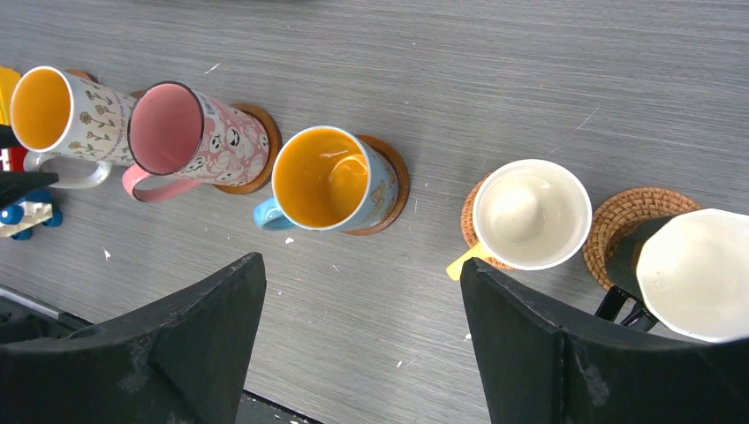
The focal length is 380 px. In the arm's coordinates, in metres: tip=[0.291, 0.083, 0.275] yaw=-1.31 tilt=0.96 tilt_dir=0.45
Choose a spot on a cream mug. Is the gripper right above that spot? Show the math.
Cream mug: pixel (530, 213)
Where the gripper would land: (431, 249)
Offset right in the image: about 0.096 m
Offset up in the image: about 0.034 m
Image right, in the arm's axes = (cos(yaw), sin(yaw)) = (cos(-1.31), sin(-1.31)) = (0.258, -0.966)
Image up, in the arm's axes = (-sin(yaw), cos(yaw)) = (0.966, 0.258)
Move = offset right * image right + offset up * image up = 0.096 * (0.258, -0.966) + 0.034 * (0.966, 0.258) = (0.058, -0.084) m
New position = tip + move = (0.291, 0.083) + (0.058, -0.084) = (0.349, -0.001) m
Length of the move = sqrt(0.058^2 + (-0.084)^2) = 0.102 m
Lined up (within 0.02 m)? 0.102 >= 0.02, so no
